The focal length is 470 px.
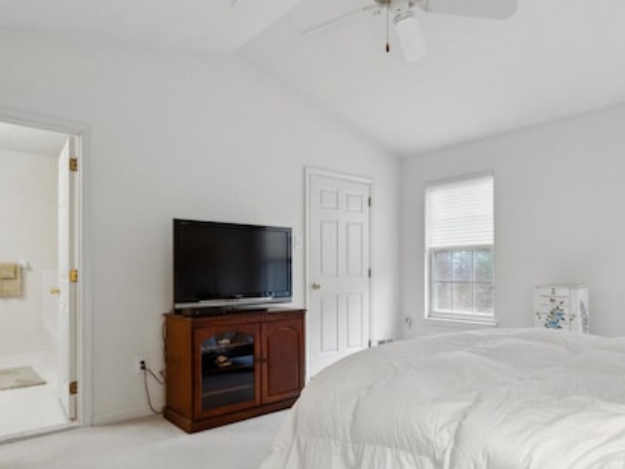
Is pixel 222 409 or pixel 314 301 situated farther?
pixel 314 301

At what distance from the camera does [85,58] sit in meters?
3.64

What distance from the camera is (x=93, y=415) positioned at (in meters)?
3.49

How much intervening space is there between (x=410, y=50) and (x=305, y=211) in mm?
2318

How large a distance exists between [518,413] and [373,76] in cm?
342

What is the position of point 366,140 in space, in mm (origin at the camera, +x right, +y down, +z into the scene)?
(609, -1022, 5206)

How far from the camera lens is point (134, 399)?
144 inches

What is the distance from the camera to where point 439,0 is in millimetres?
2249

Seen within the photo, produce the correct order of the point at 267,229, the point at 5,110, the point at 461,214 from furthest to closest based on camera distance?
1. the point at 461,214
2. the point at 267,229
3. the point at 5,110

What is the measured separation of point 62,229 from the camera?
391 cm

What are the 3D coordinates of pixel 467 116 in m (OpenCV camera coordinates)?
(1.45, -1.10, 4.30)

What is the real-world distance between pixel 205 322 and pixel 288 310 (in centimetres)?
74

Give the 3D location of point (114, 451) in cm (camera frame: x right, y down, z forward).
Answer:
(-119, 133, 299)

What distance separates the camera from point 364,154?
5.18m

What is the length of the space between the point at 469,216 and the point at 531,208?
0.72m

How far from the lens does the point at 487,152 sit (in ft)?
15.0

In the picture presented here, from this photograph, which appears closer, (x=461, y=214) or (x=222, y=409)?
(x=222, y=409)

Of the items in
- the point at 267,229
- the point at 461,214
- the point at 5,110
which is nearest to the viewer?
the point at 5,110

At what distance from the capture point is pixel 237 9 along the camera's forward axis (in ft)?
11.1

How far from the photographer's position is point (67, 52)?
11.7ft

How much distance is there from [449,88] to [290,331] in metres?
2.45

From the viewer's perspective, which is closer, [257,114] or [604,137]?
[604,137]

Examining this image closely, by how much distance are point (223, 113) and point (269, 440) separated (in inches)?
106
